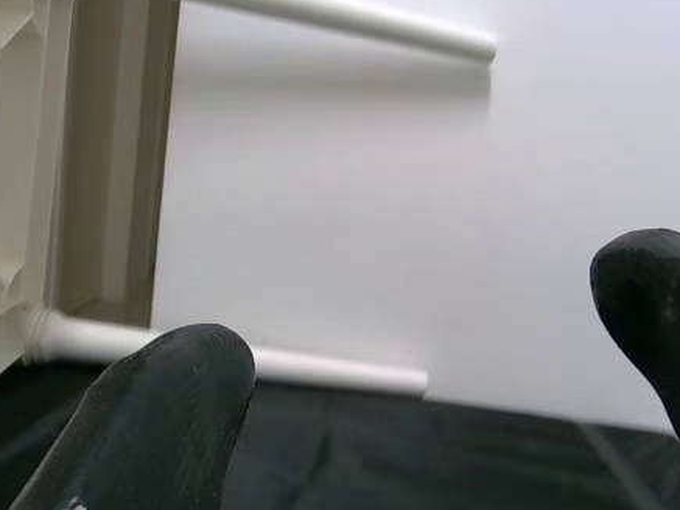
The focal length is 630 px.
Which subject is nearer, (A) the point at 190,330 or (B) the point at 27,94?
(A) the point at 190,330

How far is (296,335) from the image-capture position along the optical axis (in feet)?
1.93

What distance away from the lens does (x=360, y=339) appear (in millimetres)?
591

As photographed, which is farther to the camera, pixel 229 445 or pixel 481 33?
pixel 481 33

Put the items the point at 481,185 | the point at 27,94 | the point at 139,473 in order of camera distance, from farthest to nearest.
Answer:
the point at 481,185 → the point at 27,94 → the point at 139,473

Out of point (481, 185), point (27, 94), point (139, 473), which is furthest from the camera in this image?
point (481, 185)

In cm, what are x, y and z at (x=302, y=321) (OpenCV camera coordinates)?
(-3.4, 6.1, 58.5)

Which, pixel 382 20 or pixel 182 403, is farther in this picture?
pixel 382 20

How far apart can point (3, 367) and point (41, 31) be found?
241 mm

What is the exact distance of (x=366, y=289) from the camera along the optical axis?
1.905 ft

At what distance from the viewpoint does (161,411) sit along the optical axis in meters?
0.07

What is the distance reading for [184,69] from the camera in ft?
1.77

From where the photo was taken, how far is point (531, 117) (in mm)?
550

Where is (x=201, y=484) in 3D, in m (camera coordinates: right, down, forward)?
(-0.017, 0.028, 0.078)

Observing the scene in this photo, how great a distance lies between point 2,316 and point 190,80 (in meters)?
0.24

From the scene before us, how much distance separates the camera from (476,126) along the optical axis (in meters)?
0.55

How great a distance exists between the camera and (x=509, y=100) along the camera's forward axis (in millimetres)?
547

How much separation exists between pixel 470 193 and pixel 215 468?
1.672 feet

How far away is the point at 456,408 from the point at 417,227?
0.18 metres

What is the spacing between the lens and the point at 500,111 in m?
0.55

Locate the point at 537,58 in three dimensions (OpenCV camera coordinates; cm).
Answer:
(17.1, -17.0, 53.6)

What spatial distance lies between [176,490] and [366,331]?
52.0 cm

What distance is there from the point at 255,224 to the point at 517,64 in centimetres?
26.9
